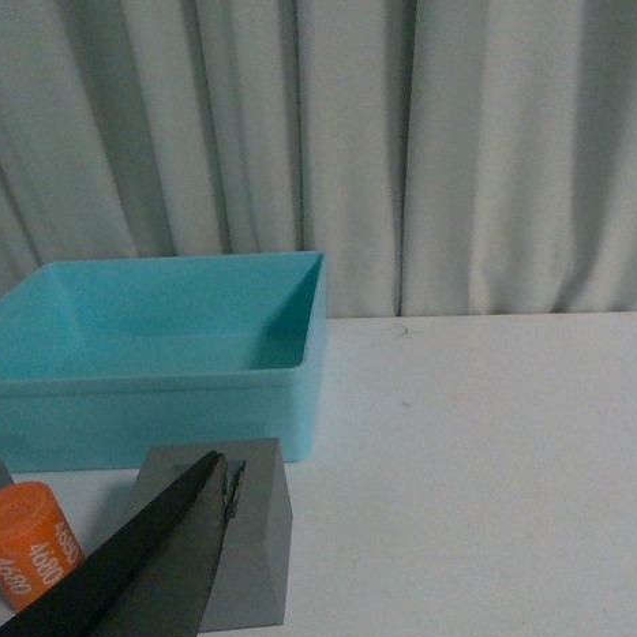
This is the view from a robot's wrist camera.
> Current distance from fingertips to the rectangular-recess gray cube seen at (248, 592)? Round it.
Something like 11 in.
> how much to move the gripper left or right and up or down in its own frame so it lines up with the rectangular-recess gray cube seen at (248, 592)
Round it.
Go 3 in left and 9 in down.
